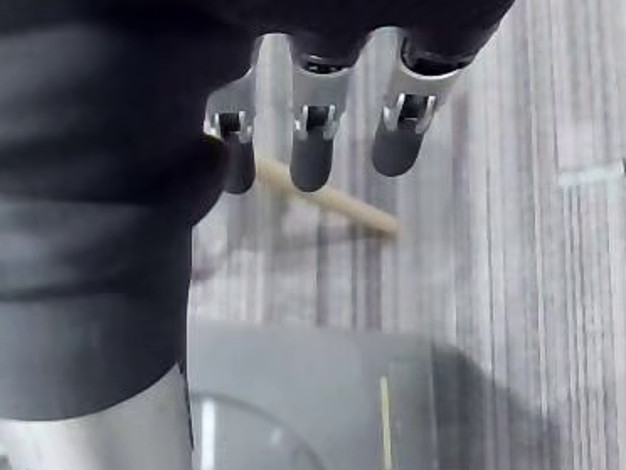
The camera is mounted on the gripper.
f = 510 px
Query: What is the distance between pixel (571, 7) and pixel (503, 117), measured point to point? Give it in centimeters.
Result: 13.3 centimeters
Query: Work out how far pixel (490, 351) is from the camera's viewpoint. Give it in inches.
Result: 24.3 inches
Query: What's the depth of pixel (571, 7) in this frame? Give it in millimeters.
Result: 651 millimeters
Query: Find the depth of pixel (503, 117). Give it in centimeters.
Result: 66.8 centimeters
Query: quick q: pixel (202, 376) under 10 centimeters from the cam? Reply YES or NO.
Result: NO
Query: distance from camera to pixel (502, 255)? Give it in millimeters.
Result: 634 millimeters
